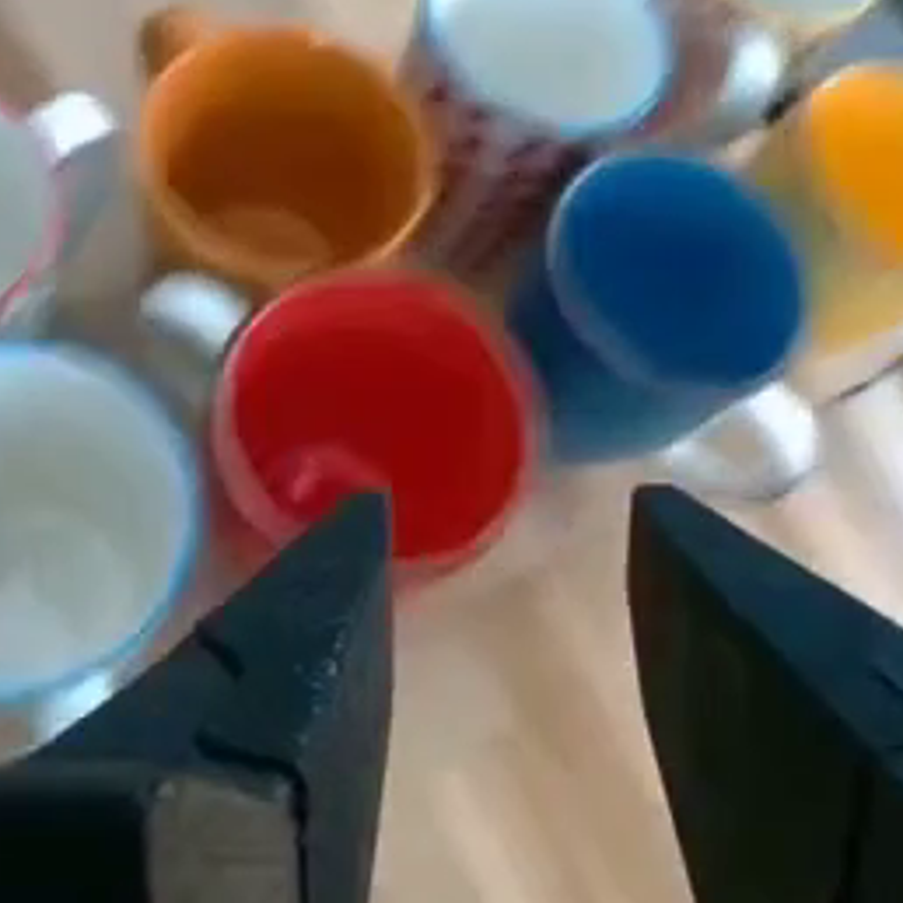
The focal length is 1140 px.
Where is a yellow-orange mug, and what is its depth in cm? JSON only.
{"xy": [901, 166], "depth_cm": 39.9}
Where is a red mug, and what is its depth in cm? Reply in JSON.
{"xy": [376, 411], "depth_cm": 34.1}
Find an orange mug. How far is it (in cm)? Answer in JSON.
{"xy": [281, 148], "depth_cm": 39.9}
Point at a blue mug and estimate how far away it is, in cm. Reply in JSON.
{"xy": [673, 271], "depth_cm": 38.9}
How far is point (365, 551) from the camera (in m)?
0.089
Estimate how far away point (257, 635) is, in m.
0.074
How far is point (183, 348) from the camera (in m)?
0.321
